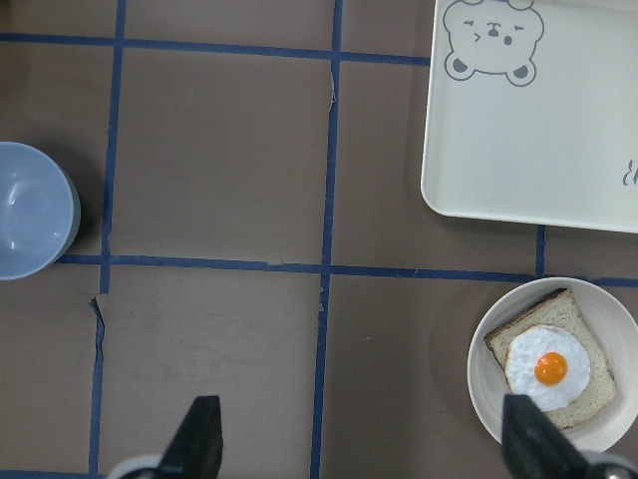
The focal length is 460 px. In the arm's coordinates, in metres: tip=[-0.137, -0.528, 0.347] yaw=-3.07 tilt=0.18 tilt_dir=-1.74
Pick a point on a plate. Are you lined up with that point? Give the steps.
Plate: at (488, 400)
Where the gripper would land: (322, 314)
Error right in the image ≈ 0.179 m
Error up in the image ≈ -0.096 m
Image right, in the arm's axes = (cos(yaw), sin(yaw)) = (cos(-3.07), sin(-3.07)) = (-0.997, -0.072)
Image up, in the arm's axes = (-sin(yaw), cos(yaw)) = (0.072, -0.997)
Move = error right × image right + error up × image up = 0.179 × (-0.997, -0.072) + (-0.096) × (0.072, -0.997) = (-0.185, 0.083) m
Target = tip + move = (-0.137, -0.528) + (-0.185, 0.083) = (-0.322, -0.445) m
Length of the move = √((-0.185)² + 0.083²) = 0.203 m
Lined up (within 0.02 m)? 0.203 ≥ 0.02, so no
